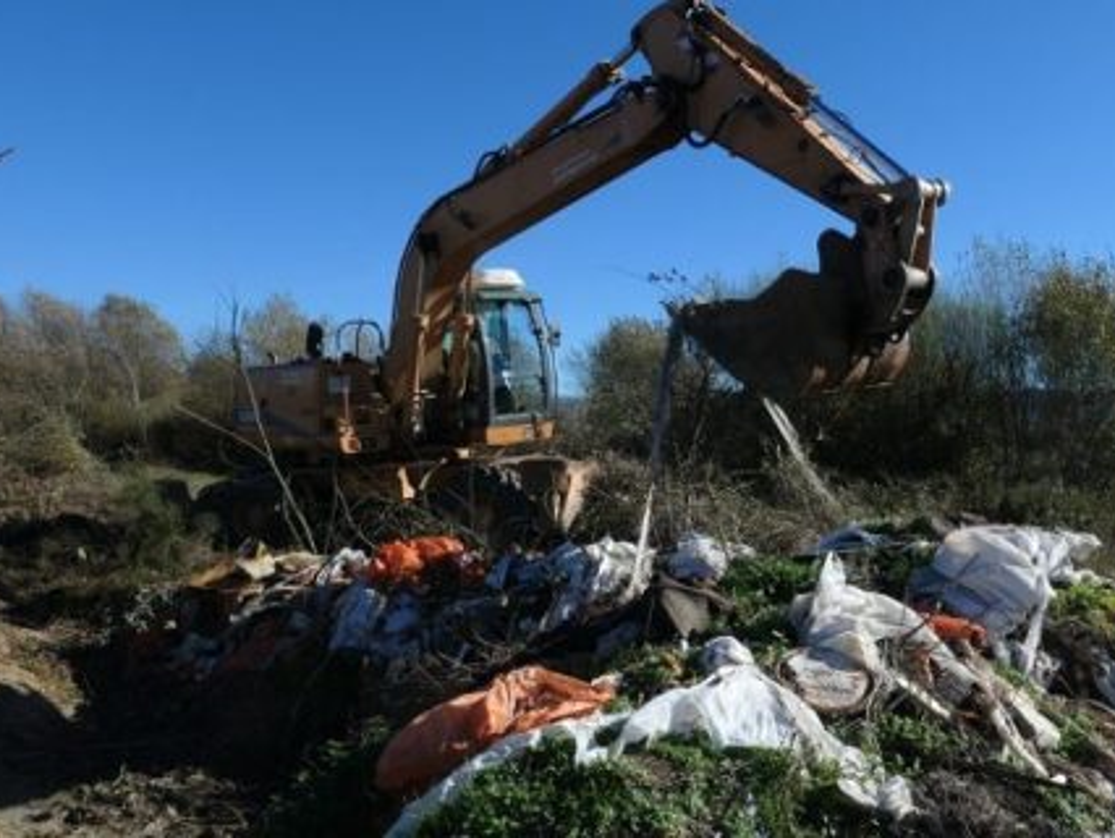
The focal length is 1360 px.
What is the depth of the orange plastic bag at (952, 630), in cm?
707.8
